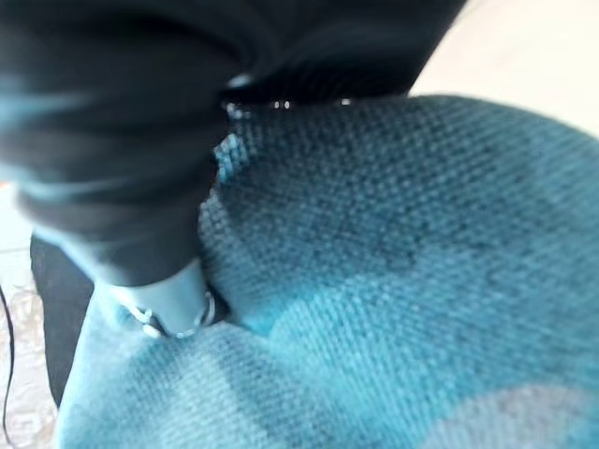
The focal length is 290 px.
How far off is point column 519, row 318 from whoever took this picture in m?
0.07

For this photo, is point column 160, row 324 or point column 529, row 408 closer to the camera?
point column 529, row 408

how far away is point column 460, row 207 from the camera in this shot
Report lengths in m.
0.07

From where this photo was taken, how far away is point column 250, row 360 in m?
0.09

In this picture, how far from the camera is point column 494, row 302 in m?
0.07

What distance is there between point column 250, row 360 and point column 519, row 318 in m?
0.07

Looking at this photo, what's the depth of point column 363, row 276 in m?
0.07

